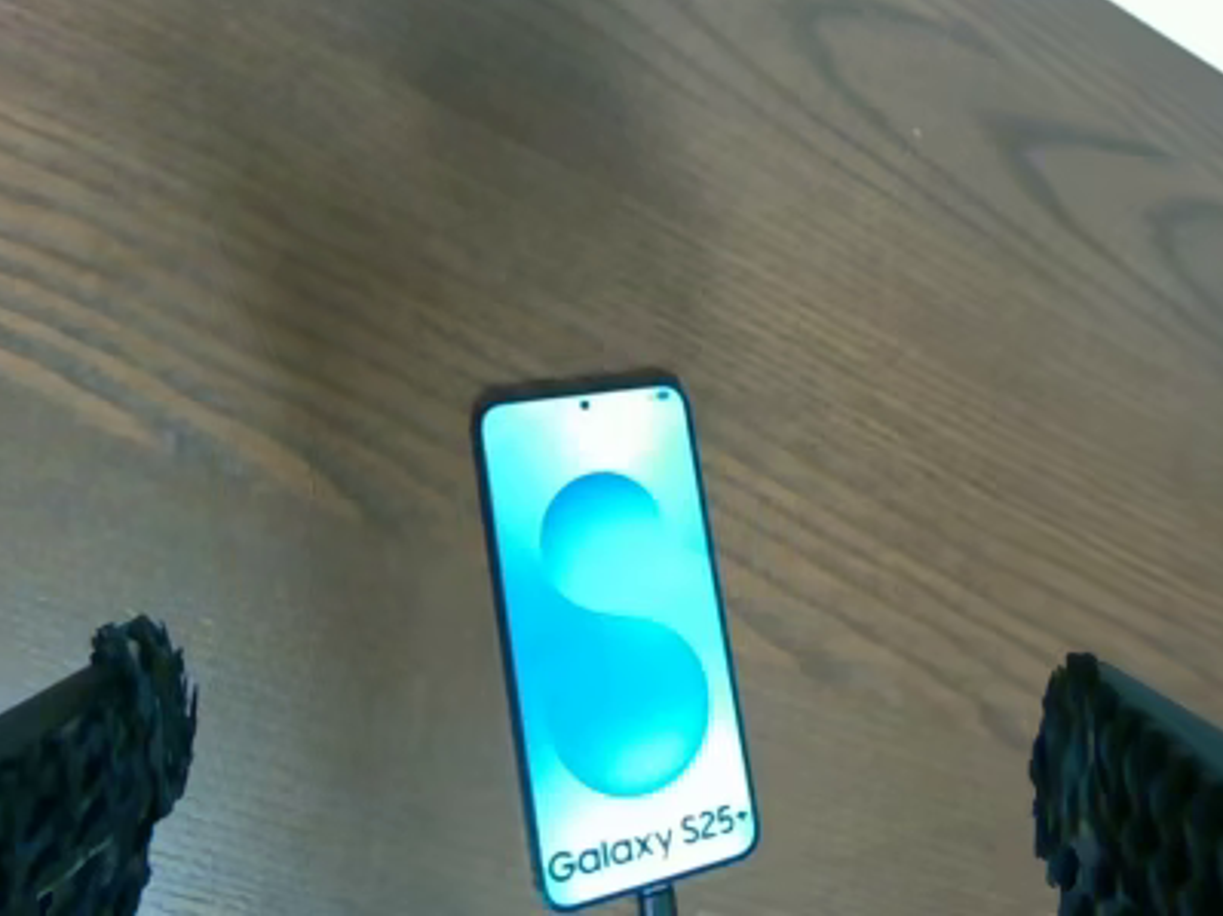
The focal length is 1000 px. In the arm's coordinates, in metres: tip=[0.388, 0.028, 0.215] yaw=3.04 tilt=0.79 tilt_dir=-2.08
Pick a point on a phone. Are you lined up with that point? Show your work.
Phone: at (642, 813)
Going straight down, the gripper lands at: (325, 649)
Gap right in the picture: about 0.099 m
Gap up in the picture: about -0.049 m
Picture right, in the arm's axes = (cos(yaw), sin(yaw)) = (cos(3.04), sin(3.04)) = (-0.995, 0.101)
Picture up, in the arm's axes = (-sin(yaw), cos(yaw)) = (-0.101, -0.995)
Move = gap right * picture right + gap up * picture up = 0.099 * (-0.995, 0.101) + (-0.049) * (-0.101, -0.995) = (-0.094, 0.059) m
New position = tip + move = (0.388, 0.028) + (-0.094, 0.059) = (0.294, 0.087) m
Length of the move = sqrt((-0.094)^2 + 0.059^2) = 0.111 m
Lined up (within 0.02 m)? 0.111 >= 0.02, so no
